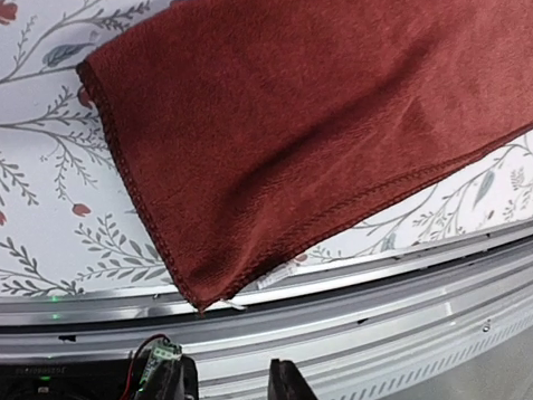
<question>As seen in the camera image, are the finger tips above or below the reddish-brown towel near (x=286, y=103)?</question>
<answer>In the camera image, the finger tips are below the reddish-brown towel near (x=286, y=103).</answer>
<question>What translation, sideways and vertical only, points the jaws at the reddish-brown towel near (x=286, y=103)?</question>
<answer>Just 2.9 centimeters right and 4.3 centimeters up.</answer>
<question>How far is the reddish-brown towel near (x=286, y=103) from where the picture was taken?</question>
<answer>That's 18.2 centimeters.</answer>
